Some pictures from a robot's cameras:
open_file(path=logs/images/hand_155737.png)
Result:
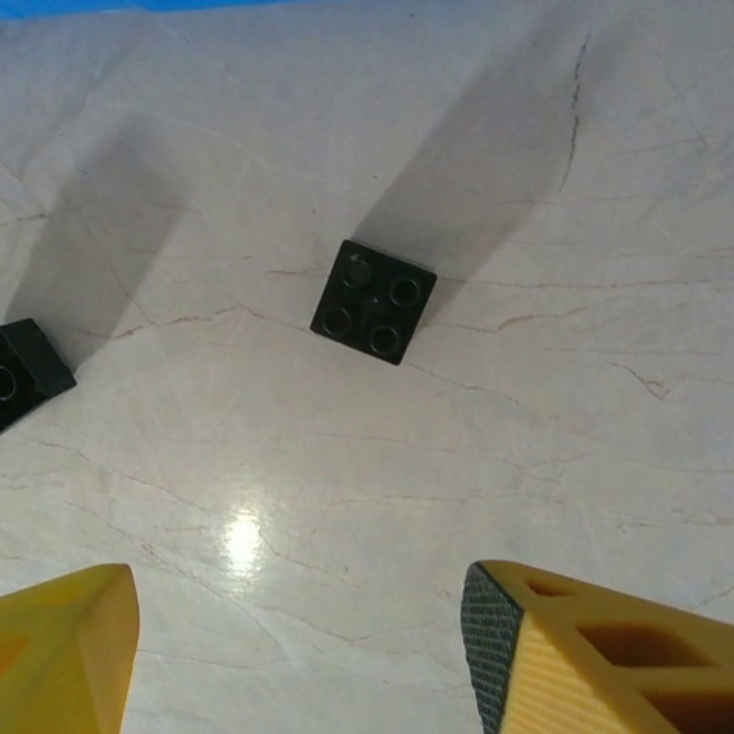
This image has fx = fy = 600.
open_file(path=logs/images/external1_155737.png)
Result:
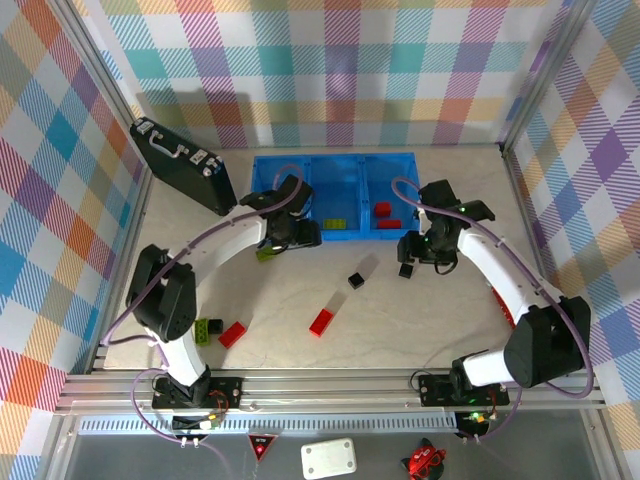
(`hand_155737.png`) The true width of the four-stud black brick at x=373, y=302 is 3.1 centimeters.
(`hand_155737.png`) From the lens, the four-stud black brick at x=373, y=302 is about 18.9 centimeters away.
